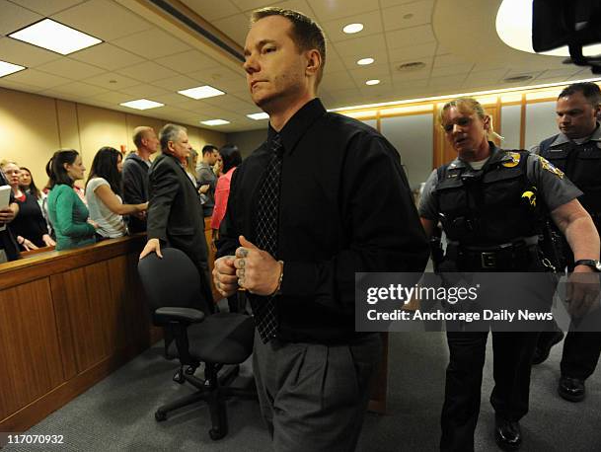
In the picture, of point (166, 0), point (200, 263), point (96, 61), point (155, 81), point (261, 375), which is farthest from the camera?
point (155, 81)

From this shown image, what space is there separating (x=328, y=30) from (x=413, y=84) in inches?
132

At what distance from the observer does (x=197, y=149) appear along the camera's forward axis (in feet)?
32.9

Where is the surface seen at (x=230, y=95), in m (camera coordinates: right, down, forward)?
(-1.37, -2.56, 6.56)

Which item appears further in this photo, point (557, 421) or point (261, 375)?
point (557, 421)

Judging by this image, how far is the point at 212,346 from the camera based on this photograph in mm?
1657

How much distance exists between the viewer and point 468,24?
397cm

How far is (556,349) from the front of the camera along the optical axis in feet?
8.20

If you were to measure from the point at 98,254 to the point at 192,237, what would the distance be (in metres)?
0.63

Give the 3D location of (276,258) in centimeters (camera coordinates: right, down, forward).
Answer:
(-6, 8, 83)

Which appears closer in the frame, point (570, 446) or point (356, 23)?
point (570, 446)

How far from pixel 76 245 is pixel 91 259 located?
183 mm

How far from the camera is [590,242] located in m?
1.19

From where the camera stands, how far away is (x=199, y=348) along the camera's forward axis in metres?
1.65

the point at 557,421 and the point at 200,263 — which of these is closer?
the point at 557,421

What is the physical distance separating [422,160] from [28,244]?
8.23m

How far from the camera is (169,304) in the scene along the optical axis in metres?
1.77

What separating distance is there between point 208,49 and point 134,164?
7.22 feet

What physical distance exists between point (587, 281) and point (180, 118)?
894 cm

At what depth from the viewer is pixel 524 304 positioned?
1385 mm

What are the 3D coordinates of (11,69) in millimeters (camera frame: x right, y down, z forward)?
(-3950, -2135, 4585)

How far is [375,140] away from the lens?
2.52 ft

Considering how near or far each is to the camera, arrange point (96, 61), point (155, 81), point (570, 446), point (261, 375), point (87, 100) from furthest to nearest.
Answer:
point (87, 100) → point (155, 81) → point (96, 61) → point (570, 446) → point (261, 375)
